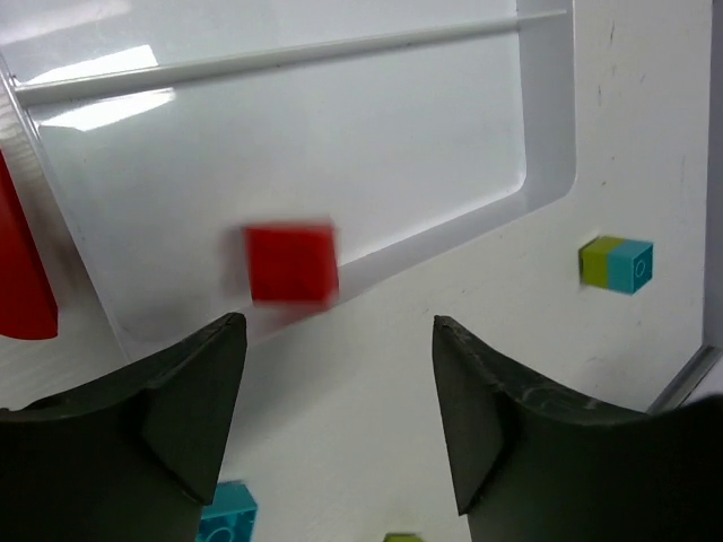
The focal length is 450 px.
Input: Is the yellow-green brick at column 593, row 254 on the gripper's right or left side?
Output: Right
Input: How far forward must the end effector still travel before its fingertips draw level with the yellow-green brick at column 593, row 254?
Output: 15.4 centimeters
